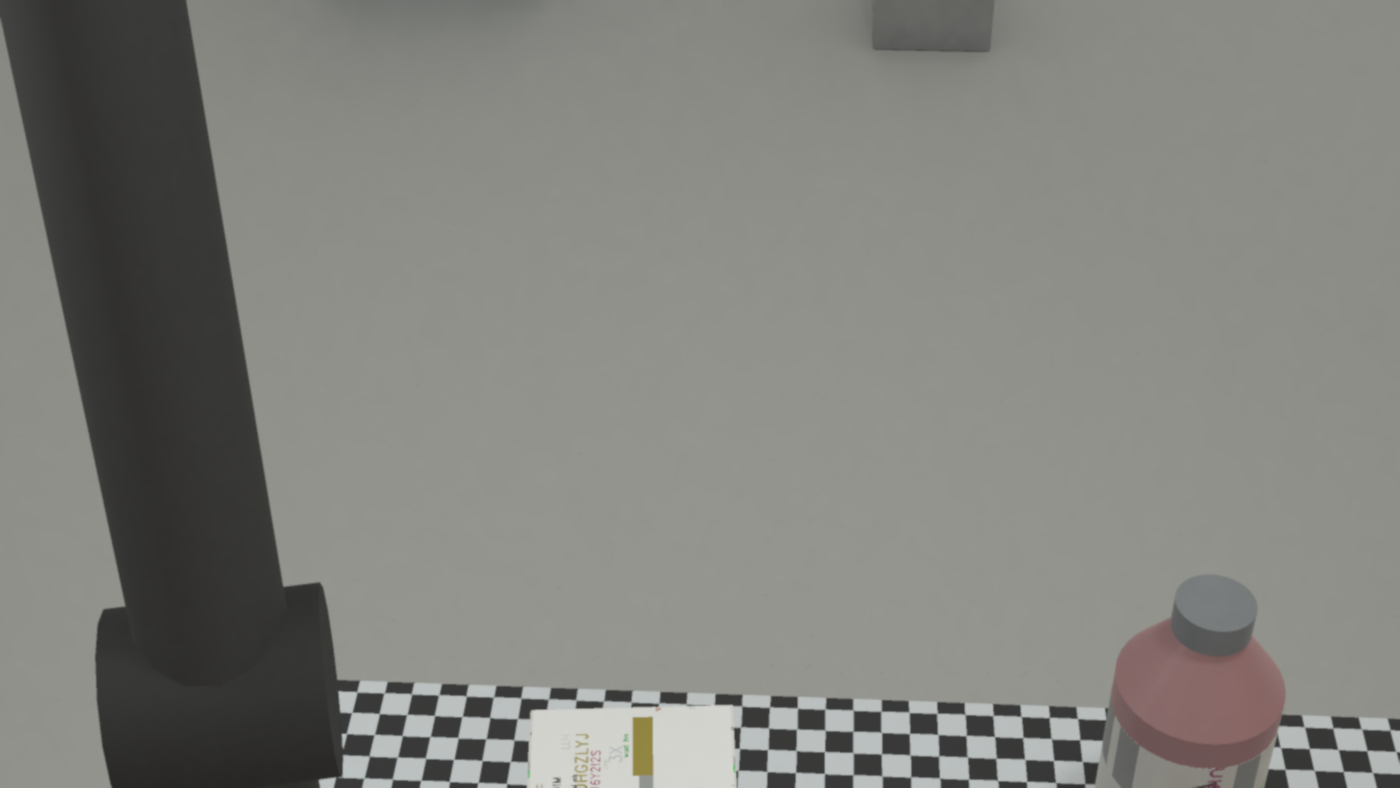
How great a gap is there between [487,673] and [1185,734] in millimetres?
1132

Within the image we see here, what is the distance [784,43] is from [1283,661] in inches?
46.47

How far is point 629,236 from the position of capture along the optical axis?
235.5 cm

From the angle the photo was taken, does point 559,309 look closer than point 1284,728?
No

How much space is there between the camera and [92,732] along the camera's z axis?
5.839 ft

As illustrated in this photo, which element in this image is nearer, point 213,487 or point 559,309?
point 213,487

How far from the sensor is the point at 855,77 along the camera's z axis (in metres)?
2.62

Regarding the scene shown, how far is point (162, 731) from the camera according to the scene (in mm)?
645

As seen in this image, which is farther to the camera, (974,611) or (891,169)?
(891,169)

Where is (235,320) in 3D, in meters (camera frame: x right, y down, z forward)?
(-0.137, -0.022, 0.610)

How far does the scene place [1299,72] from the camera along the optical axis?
8.613 ft

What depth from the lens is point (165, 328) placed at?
1.927 feet

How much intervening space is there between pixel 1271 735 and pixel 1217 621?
5.7 centimetres

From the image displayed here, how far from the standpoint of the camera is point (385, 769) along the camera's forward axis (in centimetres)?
88.2

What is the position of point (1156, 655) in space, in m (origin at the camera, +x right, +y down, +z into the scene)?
(0.172, 0.098, 0.775)

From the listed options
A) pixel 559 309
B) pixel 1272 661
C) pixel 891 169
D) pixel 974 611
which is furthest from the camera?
pixel 891 169

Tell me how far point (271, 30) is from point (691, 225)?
725mm

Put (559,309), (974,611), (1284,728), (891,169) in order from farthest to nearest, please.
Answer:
(891,169), (559,309), (974,611), (1284,728)

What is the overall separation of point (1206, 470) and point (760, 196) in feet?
2.14

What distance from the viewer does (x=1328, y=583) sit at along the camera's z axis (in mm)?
1908

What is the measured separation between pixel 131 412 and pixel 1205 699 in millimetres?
403

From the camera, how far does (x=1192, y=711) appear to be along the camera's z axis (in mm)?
765

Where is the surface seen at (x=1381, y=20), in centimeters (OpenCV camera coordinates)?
(90.1, -49.4, 272.7)
